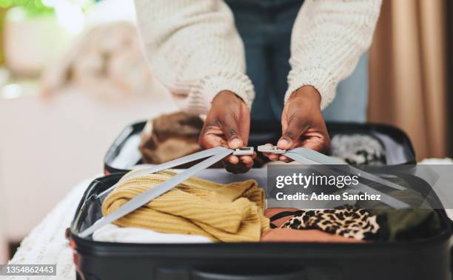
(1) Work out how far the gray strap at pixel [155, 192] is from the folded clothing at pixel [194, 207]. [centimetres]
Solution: about 7cm
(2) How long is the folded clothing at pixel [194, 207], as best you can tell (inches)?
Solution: about 11in
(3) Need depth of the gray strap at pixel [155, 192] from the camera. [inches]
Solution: about 49in
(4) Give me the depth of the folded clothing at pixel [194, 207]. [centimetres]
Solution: about 122cm
